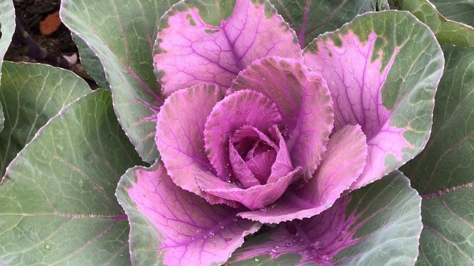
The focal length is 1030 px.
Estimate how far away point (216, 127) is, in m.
0.646
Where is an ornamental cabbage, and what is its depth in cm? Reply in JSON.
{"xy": [257, 127], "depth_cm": 66.9}
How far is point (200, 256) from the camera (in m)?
0.617
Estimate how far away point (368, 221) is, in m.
0.624
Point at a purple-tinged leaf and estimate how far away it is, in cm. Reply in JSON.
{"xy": [330, 259], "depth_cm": 62.5}
